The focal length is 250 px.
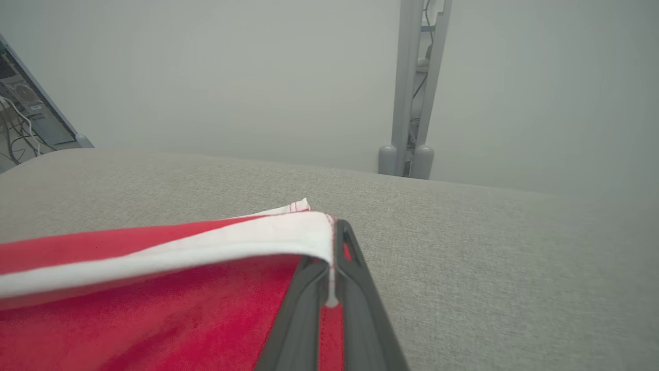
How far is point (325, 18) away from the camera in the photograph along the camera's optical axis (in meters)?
0.42

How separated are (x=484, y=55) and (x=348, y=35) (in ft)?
0.74

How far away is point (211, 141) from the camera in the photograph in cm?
69.1

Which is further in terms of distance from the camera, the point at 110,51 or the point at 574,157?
the point at 110,51

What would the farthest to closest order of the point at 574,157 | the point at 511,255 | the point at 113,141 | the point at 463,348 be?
1. the point at 113,141
2. the point at 574,157
3. the point at 511,255
4. the point at 463,348

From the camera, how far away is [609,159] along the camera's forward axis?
0.44m

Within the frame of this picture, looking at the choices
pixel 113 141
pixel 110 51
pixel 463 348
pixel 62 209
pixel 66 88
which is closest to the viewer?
pixel 463 348

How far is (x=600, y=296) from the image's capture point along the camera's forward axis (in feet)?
0.52

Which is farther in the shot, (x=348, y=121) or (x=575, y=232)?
(x=348, y=121)

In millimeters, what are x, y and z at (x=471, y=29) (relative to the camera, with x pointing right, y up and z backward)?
(222, 275, -384)

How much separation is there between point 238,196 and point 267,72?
355 mm

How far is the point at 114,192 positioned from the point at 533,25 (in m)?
0.62

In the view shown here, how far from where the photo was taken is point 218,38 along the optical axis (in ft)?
1.62

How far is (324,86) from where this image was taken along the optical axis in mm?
506

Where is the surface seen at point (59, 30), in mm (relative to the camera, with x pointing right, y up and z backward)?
(-641, 423, -566)

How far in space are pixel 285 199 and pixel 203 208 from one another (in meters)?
0.09

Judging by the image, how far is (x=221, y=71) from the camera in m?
0.54

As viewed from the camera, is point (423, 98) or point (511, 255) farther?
point (423, 98)

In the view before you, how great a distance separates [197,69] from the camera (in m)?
0.55

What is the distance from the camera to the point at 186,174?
32.8cm

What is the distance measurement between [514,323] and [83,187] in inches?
19.16

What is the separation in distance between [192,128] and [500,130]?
71.9cm

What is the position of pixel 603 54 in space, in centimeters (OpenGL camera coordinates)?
(40.6, 22.3, -34.7)
